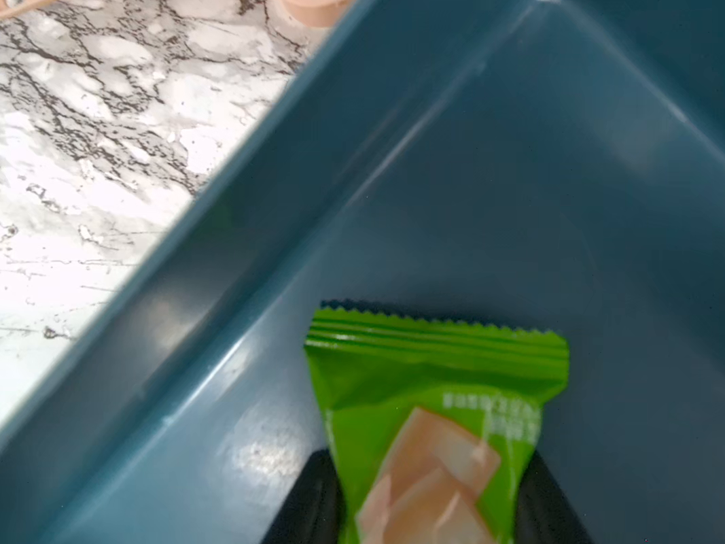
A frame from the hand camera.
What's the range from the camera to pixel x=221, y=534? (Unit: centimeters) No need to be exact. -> 11cm
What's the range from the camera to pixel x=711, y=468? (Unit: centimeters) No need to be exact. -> 10cm
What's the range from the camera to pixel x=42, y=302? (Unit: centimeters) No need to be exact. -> 18cm
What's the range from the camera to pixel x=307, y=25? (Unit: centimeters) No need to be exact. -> 18cm
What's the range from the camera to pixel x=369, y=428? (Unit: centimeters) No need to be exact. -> 8cm
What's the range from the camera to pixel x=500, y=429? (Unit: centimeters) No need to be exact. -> 8cm
